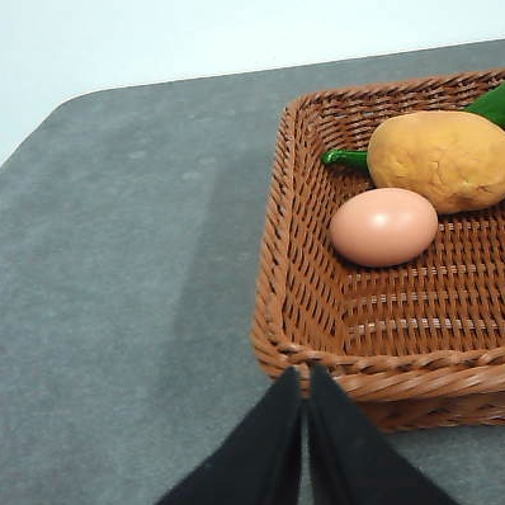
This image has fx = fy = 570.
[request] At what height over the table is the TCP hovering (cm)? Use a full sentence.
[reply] To bring its tips level with the table, the hand must descend 11 cm.
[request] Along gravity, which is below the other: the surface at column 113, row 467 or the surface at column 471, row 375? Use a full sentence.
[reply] The one that's lower is the surface at column 113, row 467.
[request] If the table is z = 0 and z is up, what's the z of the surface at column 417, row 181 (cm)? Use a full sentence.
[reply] The surface at column 417, row 181 is 5 cm above the table.
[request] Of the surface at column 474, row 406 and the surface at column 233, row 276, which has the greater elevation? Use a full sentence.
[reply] Of the surface at column 474, row 406 and the surface at column 233, row 276, the surface at column 474, row 406 is higher.
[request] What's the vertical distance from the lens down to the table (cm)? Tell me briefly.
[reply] The lens's height over the table is 21 cm.
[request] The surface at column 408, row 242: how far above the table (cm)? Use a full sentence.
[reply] Relative to the table, the height of the surface at column 408, row 242 is 3 cm.
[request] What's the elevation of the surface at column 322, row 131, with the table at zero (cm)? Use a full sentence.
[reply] Relative to the table, the height of the surface at column 322, row 131 is 4 cm.
